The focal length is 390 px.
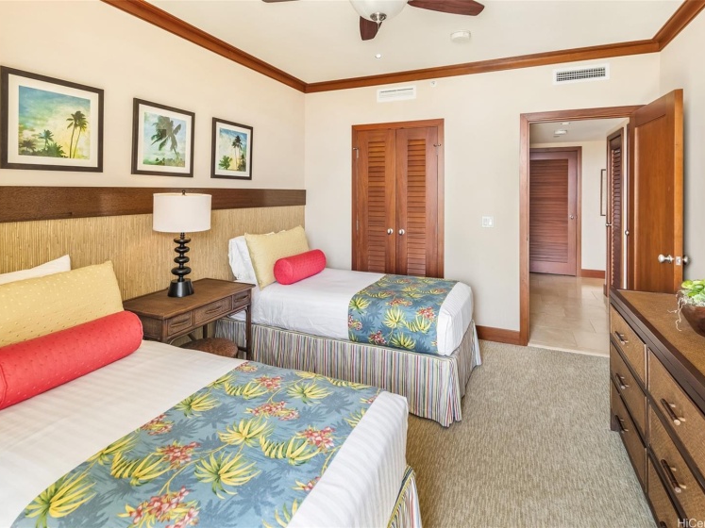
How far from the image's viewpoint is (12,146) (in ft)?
6.71

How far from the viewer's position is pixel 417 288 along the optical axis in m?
3.09

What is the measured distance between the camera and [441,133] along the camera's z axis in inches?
158

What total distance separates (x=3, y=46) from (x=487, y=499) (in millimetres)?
3256

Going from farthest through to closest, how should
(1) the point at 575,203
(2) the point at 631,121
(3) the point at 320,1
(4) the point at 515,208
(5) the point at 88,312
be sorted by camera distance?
(1) the point at 575,203 > (4) the point at 515,208 > (2) the point at 631,121 > (3) the point at 320,1 > (5) the point at 88,312

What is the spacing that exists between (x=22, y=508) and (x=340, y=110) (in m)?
4.26

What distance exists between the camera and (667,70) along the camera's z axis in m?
3.08

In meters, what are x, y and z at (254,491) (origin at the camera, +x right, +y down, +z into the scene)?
(-0.25, 0.57, 1.00)

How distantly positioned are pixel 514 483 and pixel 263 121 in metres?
3.64

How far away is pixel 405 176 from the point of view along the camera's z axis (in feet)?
13.9

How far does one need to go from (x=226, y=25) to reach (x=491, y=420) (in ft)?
11.2

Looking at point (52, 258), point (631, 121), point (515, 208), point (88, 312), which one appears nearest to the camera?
point (88, 312)

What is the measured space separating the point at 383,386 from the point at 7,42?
283 centimetres

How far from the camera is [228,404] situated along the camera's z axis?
143cm

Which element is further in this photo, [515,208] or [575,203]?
[575,203]

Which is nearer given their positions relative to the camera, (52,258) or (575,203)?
(52,258)

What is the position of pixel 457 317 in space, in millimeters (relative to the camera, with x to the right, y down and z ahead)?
(716, 363, 2672)

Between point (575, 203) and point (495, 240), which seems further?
point (575, 203)

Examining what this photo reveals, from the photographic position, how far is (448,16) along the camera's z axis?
9.23ft

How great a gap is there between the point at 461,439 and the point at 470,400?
51cm

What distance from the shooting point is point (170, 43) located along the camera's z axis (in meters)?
2.89

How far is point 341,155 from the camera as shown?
14.8 feet

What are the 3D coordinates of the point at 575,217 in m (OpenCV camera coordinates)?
(4.16, -0.87, 7.27)
